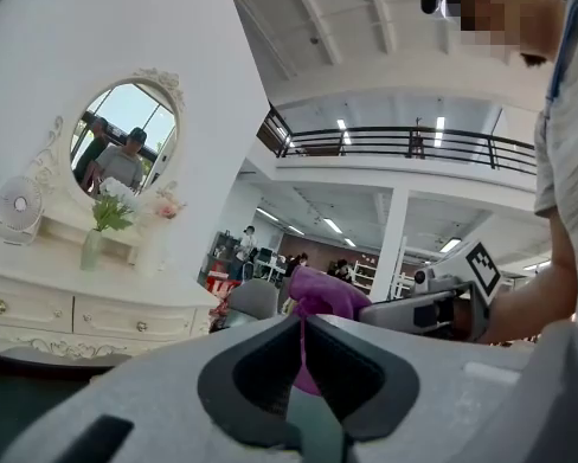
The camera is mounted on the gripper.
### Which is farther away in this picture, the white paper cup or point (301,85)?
I don't see the white paper cup anywhere in the frame.

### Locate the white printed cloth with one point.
This image doesn't seem to have a white printed cloth in it.

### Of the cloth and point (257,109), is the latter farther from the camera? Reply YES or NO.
YES

